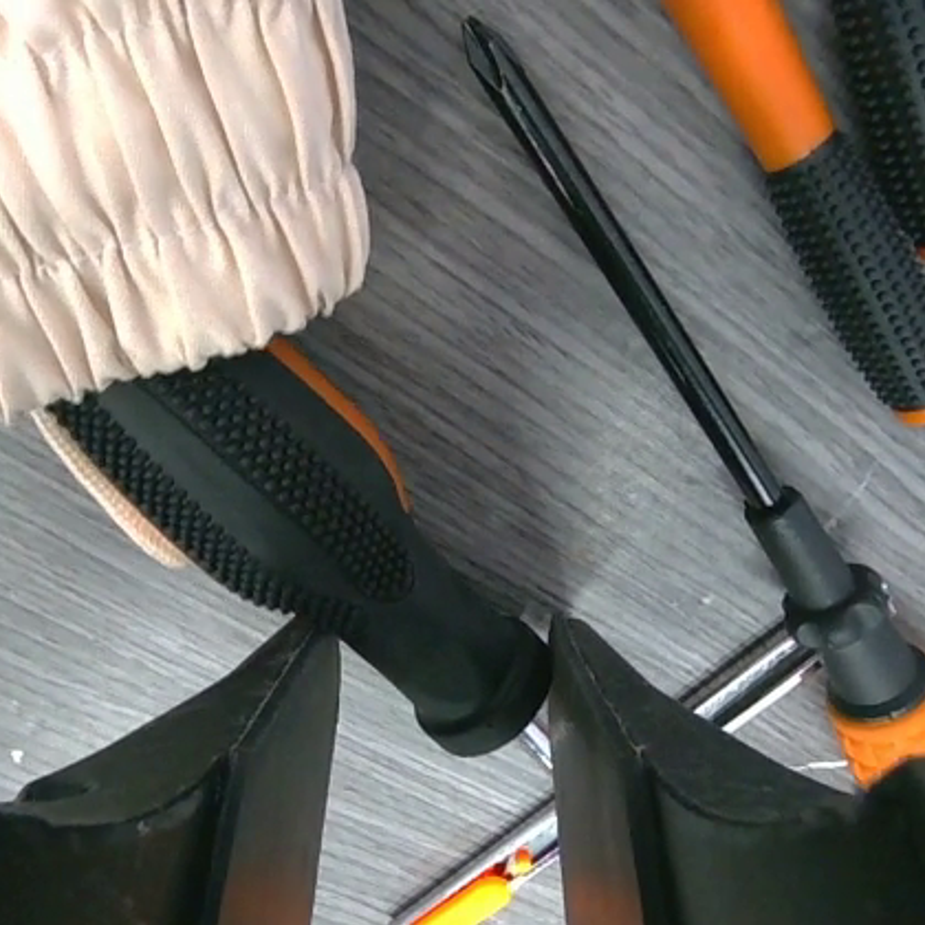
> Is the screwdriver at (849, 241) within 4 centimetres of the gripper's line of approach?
No
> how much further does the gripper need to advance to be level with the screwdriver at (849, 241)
2.1 centimetres
